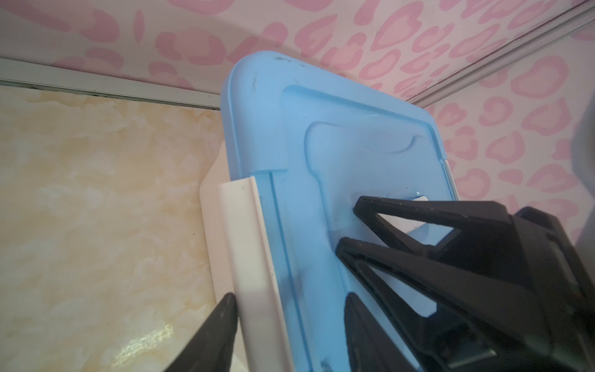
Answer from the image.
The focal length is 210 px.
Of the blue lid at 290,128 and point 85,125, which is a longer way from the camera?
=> The more distant is point 85,125.
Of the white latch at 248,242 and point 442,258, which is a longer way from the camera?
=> The more distant is point 442,258.
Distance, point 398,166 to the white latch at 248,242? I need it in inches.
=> Around 7.1 in.
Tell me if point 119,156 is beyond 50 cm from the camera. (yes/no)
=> no
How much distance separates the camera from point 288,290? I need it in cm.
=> I'd estimate 10.2 cm.
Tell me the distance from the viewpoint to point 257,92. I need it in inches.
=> It's 4.3 in away.
